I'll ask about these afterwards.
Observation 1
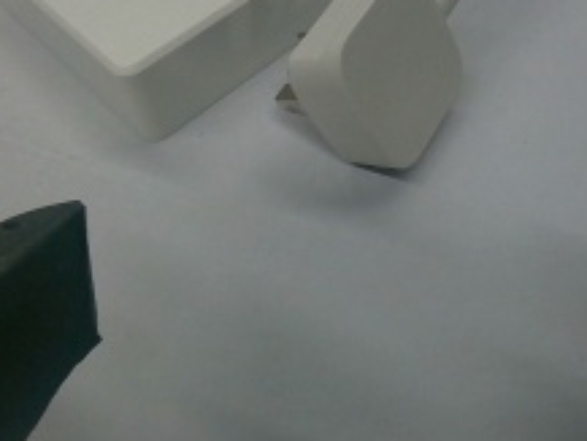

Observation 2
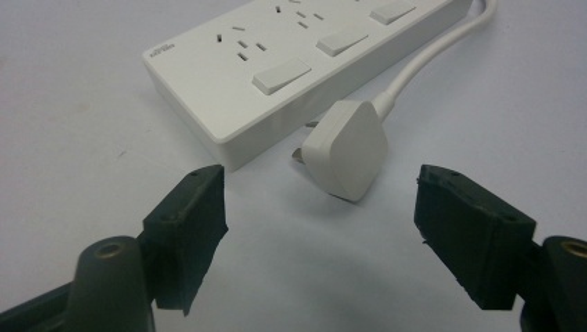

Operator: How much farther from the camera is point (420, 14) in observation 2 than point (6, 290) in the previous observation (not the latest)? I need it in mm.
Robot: 112 millimetres
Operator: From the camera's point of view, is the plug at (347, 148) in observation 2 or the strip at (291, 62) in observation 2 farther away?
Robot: the strip
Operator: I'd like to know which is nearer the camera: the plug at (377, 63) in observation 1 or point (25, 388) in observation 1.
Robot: point (25, 388) in observation 1
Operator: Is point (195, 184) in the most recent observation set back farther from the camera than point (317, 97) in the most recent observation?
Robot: nope
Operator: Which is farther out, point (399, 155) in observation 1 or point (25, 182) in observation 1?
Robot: point (25, 182) in observation 1
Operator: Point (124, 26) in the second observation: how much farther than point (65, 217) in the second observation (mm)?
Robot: 87 millimetres
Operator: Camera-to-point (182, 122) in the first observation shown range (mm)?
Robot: 152 millimetres
